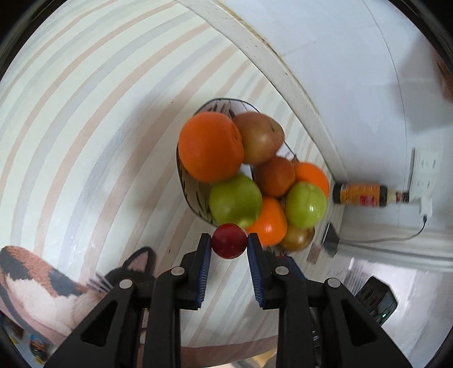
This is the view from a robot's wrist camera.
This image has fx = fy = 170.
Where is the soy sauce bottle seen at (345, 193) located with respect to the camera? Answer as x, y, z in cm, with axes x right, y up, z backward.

(33.8, -0.3, -41.6)

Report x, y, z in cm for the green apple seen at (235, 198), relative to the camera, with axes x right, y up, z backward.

(0.7, -0.5, -15.6)

